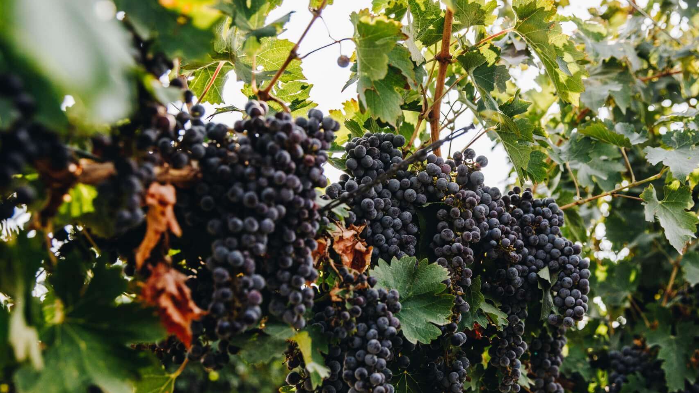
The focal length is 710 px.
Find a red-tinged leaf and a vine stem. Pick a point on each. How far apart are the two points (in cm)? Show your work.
Red-tinged leaf: at (172, 300), depth ≈ 56.0 cm
Vine stem: at (320, 6), depth ≈ 72.0 cm
Gap in the image plane ≈ 29.9 cm
Depth gap = 72.0 - 56.0 = 16.0 cm
Total distance = √(gap in the image plane² + depth gap²) = √(29.9² + 16.0²) = 33.9 cm
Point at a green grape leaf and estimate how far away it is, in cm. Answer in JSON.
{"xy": [88, 343], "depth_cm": 55.0}
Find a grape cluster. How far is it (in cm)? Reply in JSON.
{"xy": [257, 217], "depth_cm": 59.0}
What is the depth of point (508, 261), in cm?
81.6
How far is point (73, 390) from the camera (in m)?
0.531
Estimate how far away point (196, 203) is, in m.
0.601
